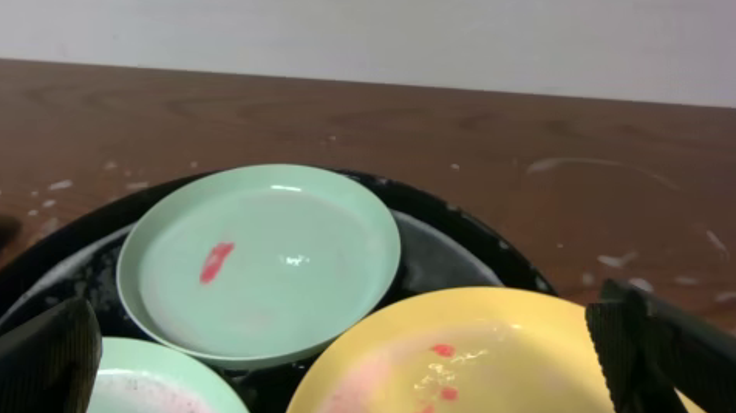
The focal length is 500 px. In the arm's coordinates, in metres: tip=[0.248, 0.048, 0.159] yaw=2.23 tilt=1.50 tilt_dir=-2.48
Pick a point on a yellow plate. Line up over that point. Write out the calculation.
Yellow plate: pixel (475, 356)
Going straight down, the gripper lands: below the image
Error right in the image: about 0.074 m
Error up in the image: about 0.118 m
Image right, in the arm's axes = (cos(yaw), sin(yaw)) = (cos(2.23), sin(2.23)) = (-0.612, 0.790)
Image up, in the arm's axes = (-sin(yaw), cos(yaw)) = (-0.790, -0.612)
Move = error right * image right + error up * image up = 0.074 * (-0.612, 0.790) + 0.118 * (-0.790, -0.612) = (-0.139, -0.014) m
New position = tip + move = (0.248, 0.048) + (-0.139, -0.014) = (0.109, 0.034) m
Length of the move = sqrt((-0.139)^2 + (-0.014)^2) = 0.140 m
Lined up already (within 0.02 m)? 0.140 >= 0.02, so no
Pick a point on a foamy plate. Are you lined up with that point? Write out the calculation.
Foamy plate: pixel (158, 390)
Going straight down, the gripper lands: below the image
Error right in the image: about -0.094 m
Error up in the image: about 0.099 m
Image right, in the arm's axes = (cos(yaw), sin(yaw)) = (cos(2.23), sin(2.23)) = (-0.612, 0.790)
Image up, in the arm's axes = (-sin(yaw), cos(yaw)) = (-0.790, -0.612)
Move = error right * image right + error up * image up = -0.094 * (-0.612, 0.790) + 0.099 * (-0.790, -0.612) = (-0.021, -0.135) m
New position = tip + move = (0.248, 0.048) + (-0.021, -0.135) = (0.227, -0.087) m
Length of the move = sqrt((-0.021)^2 + (-0.135)^2) = 0.137 m
Lined up (within 0.02 m)? 0.137 >= 0.02, so no
